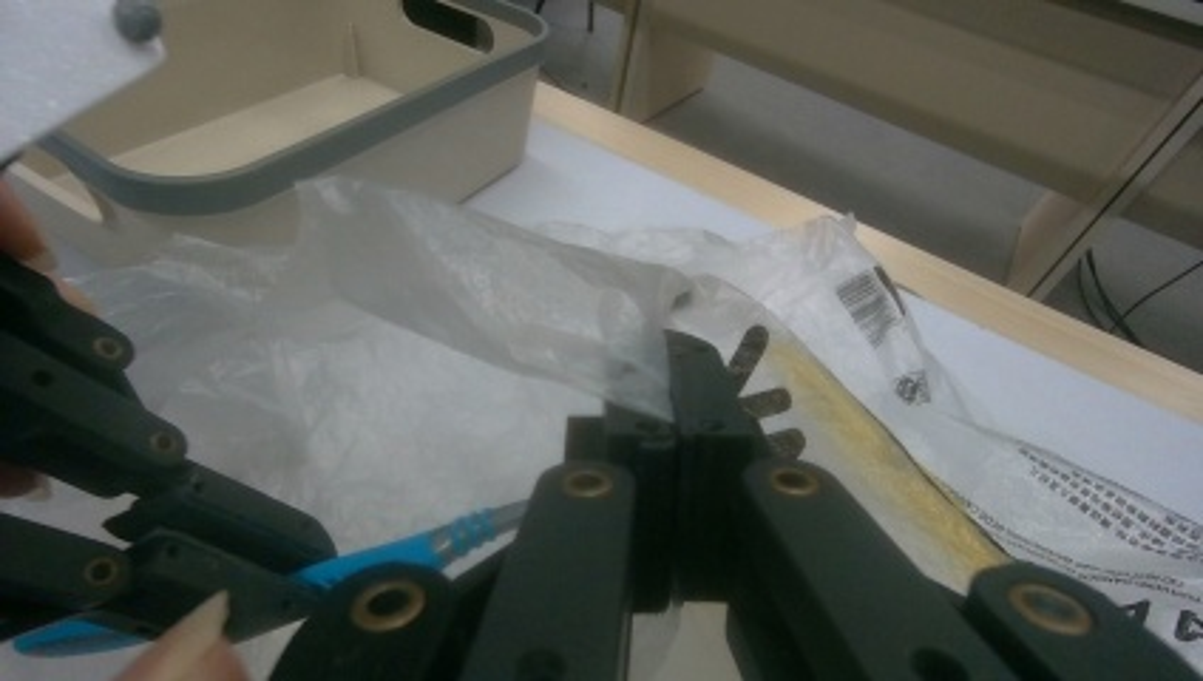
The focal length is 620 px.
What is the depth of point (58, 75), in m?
0.076
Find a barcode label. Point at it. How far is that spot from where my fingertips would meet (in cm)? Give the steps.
Where the fingertips would meet: at (649, 377), depth ≈ 11.2 cm
Barcode label: at (866, 299), depth ≈ 31.2 cm
Forward = object depth - fingertip depth = 31.2 - 11.2 = 20.0 cm
Right of the fingertips ≈ 12.6 cm
Down from the fingertips ≈ -2.8 cm
Distance = sqrt(forward^2 + right^2 + down^2) = sqrt(20.0^2 + 12.6^2 + (-2.8)^2) = 23.8 cm
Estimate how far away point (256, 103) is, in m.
0.429
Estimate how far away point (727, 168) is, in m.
0.518
